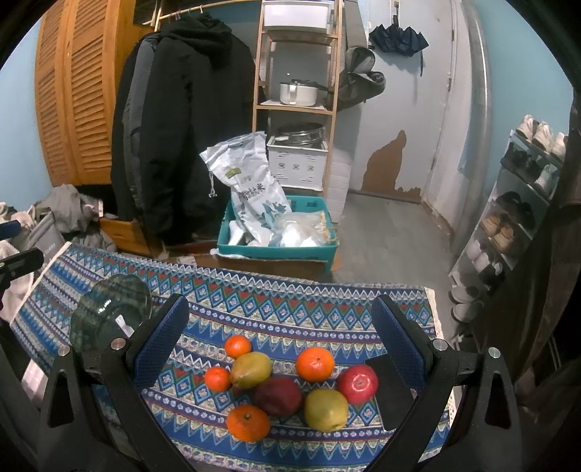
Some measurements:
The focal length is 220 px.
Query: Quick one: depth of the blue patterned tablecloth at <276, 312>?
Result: 44.5 centimetres
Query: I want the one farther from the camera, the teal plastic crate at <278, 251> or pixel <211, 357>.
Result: The teal plastic crate at <278, 251>
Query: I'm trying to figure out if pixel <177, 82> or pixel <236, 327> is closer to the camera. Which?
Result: Pixel <236, 327>
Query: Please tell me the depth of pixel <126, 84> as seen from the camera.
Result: 49.9 centimetres
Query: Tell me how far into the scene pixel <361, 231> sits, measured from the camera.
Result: 130.3 centimetres
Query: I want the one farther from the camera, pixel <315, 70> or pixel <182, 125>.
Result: Pixel <315, 70>
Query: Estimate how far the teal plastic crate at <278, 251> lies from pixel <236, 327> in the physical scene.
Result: 26.7 centimetres
